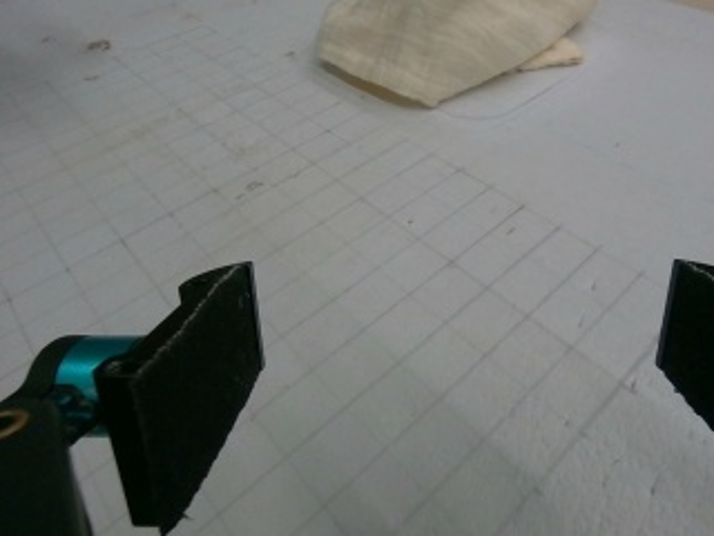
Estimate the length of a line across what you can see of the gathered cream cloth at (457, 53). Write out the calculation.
True size ≈ 16.6 cm
Opposite edges: (320, 53), (581, 53)
Size in the image = 581 − 320 = 261 px
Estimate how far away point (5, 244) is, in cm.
22.3
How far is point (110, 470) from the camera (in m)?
0.150
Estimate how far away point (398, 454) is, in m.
0.148
